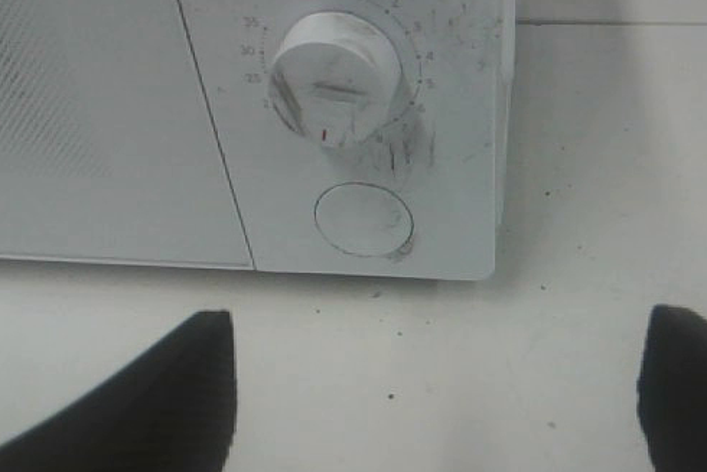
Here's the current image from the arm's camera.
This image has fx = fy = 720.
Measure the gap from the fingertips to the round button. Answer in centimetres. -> 14.1
